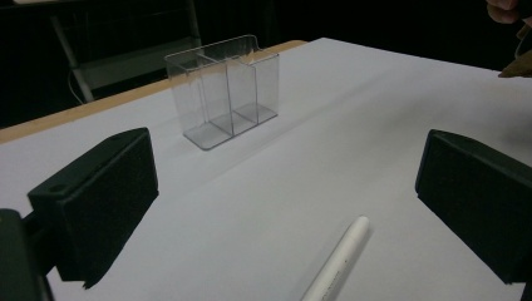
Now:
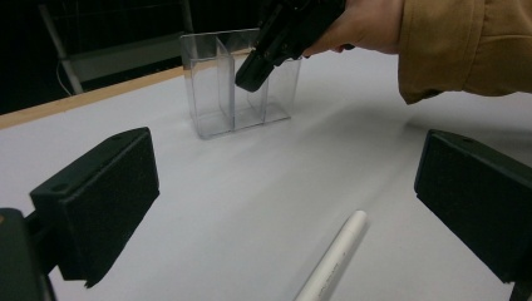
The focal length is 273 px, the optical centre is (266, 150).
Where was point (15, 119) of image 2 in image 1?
[27, 130]
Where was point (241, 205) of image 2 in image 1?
[243, 211]
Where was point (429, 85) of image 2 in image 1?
moved
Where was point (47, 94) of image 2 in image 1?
[59, 103]
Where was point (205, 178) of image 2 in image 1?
[208, 185]
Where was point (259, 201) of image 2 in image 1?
[261, 207]
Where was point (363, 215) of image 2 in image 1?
[365, 221]
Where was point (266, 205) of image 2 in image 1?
[268, 211]
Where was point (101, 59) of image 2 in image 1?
[110, 67]
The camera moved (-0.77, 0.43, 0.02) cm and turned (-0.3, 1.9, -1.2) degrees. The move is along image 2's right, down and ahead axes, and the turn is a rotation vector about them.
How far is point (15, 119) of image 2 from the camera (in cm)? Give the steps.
In image 1: (27, 130)
Lens distortion: small
Corrected for the turn = (27, 130) rotated by (0.3, -1.9, 1.2) degrees = (11, 123)
Disparity in x = 11 - 15 = -4 px, too small to triangulate
Estimated depth ≈ 41.4 cm
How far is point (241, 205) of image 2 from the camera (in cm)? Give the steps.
In image 1: (243, 211)
Lens distortion: small
Corrected for the turn = (243, 211) rotated by (0.3, -1.9, 1.2) degrees = (233, 209)
Disparity in x = 233 - 241 = -8 px, too small to triangulate
Estimated depth ≈ 25.2 cm
